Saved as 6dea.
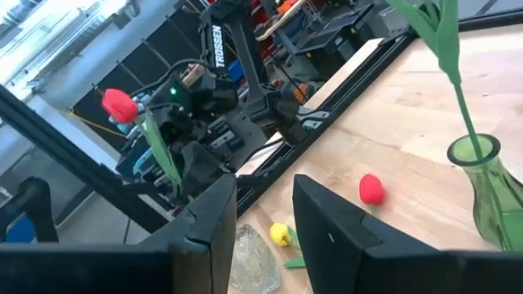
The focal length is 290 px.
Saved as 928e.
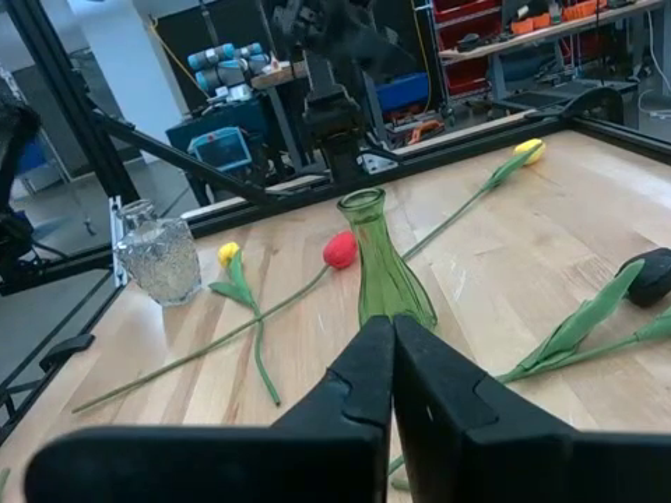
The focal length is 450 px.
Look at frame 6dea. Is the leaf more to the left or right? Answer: Right.
